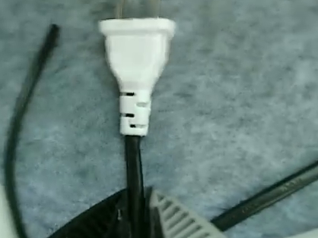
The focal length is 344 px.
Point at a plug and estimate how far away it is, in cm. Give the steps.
Pixel: (136, 50)
Edge pixels: (137, 18), (137, 135)
Size in the image = 135 - 18 = 117 px
Physical size ≈ 4.7 cm
Depth = focal length × physical size / size in the image = 344 × 4.7 / 117 = 13.8 cm
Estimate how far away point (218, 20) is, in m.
0.143
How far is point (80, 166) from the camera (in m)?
0.163
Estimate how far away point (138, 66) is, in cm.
14.2
